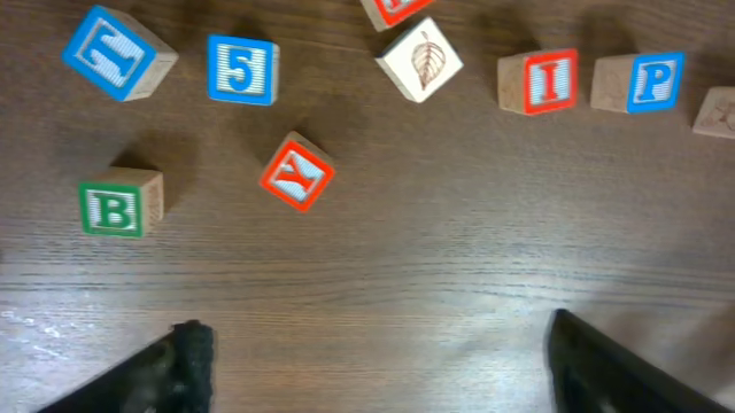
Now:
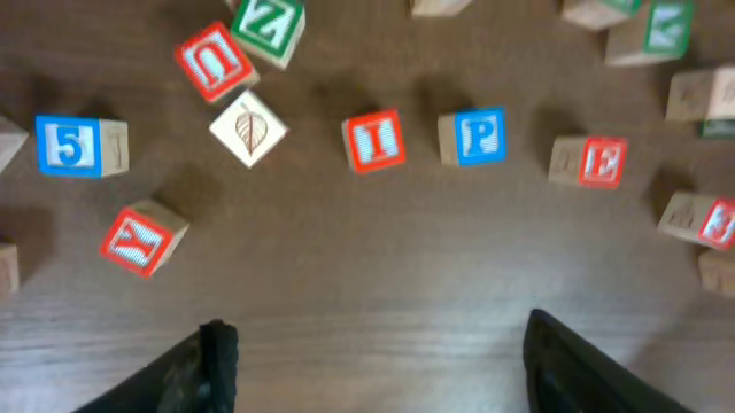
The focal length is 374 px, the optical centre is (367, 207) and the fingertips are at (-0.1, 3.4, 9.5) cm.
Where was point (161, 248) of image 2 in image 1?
[319, 185]
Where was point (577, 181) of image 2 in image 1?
[732, 135]
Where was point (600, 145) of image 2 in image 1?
out of view
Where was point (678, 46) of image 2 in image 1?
out of view
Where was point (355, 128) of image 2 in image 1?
[531, 66]
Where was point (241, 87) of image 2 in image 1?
[422, 13]
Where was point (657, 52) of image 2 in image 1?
out of view
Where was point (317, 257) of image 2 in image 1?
[451, 200]
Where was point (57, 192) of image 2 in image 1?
[204, 118]
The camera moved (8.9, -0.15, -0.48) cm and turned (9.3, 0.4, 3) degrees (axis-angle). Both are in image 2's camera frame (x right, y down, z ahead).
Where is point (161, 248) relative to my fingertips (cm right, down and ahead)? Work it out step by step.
In image 1: (319, 185)
Lens distortion: small
Corrected for the turn = (319, 185) rotated by (-9.3, -0.4, -3) degrees = (317, 248)
Parallax in x = 317 - 161 = 156 px
Pixels from centre = 317 - 367 = -50 px
Depth = (focal length * move right - pixels from centre * move ahead) / parallax = (374 * 8.9 - (-50) * (-0.48)) / 156 = (3328.6 - 24) / 156 = 3304.6 / 156 = 21.2 cm
Right of the camera = (x - centre x) * depth / focal length = (161 - 367) * 21.2 / 374 = -11.7 cm
Down from the camera = (y - centre y) * depth / focal length = (248 - 207) * 21.2 / 374 = 2.3 cm
From the fingertips = (right, down, depth) - fingertips = (-11.7, 2.3, 21.2) - (-0.1, 3.4, 9.5) = (-11.6, -1.1, 11.7) cm
Between the fingers? no
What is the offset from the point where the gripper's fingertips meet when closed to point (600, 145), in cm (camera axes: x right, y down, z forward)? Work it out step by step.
In image 1: out of view, so can't triangulate
Depth by eye ≈ 23.3 cm
Right of the camera = (x - centre x) * depth / focal length = (600 - 367) * 23.3 / 374 = 14.5 cm
Down from the camera = (y - centre y) * depth / focal length = (145 - 207) * 23.3 / 374 = -3.9 cm
From the fingertips = (right, down, depth) - fingertips = (14.5, -3.9, 23.3) - (-0.1, 3.4, 9.5) = (14.6, -7.3, 13.8) cm
Between the fingers? no
